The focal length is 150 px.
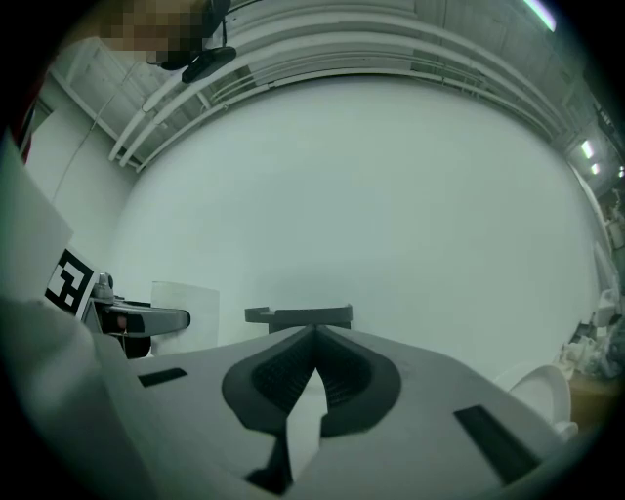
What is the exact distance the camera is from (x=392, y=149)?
39.5 cm

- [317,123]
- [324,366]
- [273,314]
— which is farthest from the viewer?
[317,123]

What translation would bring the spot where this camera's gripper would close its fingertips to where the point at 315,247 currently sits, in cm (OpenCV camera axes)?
(1.2, -5.7, 22.6)

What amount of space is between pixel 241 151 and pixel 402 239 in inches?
27.26

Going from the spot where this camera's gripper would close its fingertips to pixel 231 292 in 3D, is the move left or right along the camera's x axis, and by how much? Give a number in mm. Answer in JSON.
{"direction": "left", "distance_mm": 199}

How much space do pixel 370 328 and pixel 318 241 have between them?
0.215 m

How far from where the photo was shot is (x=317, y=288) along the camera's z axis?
30.4 centimetres

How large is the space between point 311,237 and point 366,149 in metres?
0.350

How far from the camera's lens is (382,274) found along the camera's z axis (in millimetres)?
288

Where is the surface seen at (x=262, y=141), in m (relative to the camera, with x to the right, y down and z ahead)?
(-0.220, -0.465, 0.532)

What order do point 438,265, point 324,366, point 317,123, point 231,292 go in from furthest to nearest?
point 317,123, point 231,292, point 438,265, point 324,366

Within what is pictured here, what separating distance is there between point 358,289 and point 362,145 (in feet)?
1.497

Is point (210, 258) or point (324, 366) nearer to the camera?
point (324, 366)

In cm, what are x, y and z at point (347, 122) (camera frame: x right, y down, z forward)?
(13.5, -50.8, 47.7)

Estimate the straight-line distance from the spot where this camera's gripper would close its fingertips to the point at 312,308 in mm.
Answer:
200

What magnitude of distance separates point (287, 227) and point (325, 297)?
191 millimetres

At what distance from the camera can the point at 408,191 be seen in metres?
0.335

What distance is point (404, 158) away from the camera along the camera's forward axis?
375 millimetres

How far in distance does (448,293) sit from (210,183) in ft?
2.800

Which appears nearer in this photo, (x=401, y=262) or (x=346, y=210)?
(x=401, y=262)

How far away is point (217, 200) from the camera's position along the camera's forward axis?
456 millimetres

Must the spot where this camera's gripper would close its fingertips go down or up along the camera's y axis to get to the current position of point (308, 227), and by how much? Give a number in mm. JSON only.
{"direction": "up", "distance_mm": 106}

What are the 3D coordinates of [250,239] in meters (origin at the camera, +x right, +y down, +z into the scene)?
(-0.167, -0.025, 0.371)

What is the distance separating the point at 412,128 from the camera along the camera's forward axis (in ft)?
1.388

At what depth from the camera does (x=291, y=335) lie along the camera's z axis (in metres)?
0.091

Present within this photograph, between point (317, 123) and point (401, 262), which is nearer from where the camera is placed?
point (401, 262)

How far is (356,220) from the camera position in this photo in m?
0.335
